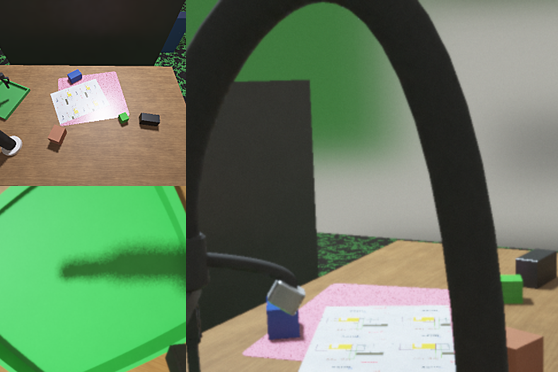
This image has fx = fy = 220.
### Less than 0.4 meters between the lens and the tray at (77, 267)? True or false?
True.

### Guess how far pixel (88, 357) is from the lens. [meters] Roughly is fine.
Roughly 0.23 meters.

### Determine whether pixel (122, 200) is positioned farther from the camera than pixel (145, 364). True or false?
False.

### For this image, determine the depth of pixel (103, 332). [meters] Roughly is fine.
Pixel (103, 332) sits about 0.22 meters away.

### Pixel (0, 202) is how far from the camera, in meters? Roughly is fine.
Somewhere near 0.13 meters.

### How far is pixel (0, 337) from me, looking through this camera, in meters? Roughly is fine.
Estimated at 0.21 meters.

